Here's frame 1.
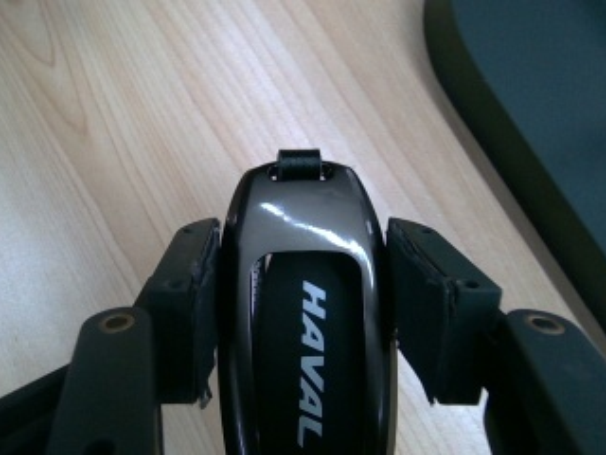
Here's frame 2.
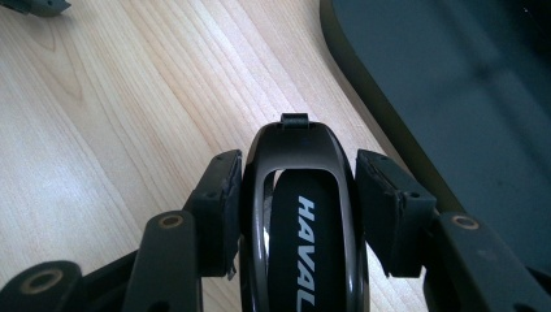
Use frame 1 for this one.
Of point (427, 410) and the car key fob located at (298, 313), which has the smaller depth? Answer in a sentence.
Comparing point (427, 410) with the car key fob located at (298, 313), the nearer to the camera is the car key fob located at (298, 313).
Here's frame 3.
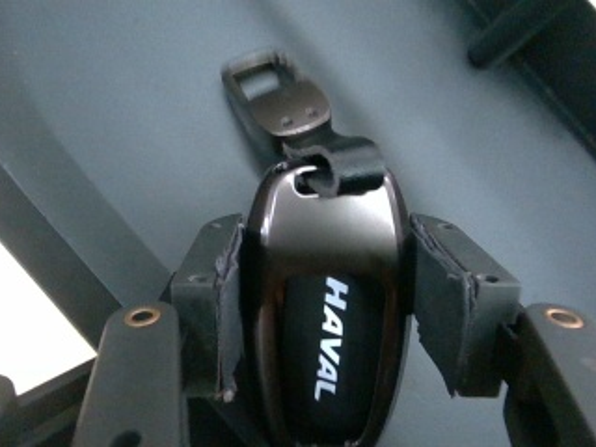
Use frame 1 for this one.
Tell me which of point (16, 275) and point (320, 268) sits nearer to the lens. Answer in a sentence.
Looking at point (16, 275) and point (320, 268), what sits nearer the lens is point (320, 268).
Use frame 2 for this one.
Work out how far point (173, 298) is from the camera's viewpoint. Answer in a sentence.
The camera is separated from point (173, 298) by 0.048 m.
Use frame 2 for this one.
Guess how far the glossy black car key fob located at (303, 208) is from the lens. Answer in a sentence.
The z-distance from the camera to the glossy black car key fob located at (303, 208) is 0.089 m.
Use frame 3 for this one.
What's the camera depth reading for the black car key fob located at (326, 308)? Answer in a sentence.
The black car key fob located at (326, 308) appears at a camera distance of 0.088 m.
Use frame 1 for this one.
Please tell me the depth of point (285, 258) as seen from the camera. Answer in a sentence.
Looking through the camera, point (285, 258) is about 0.090 m away.
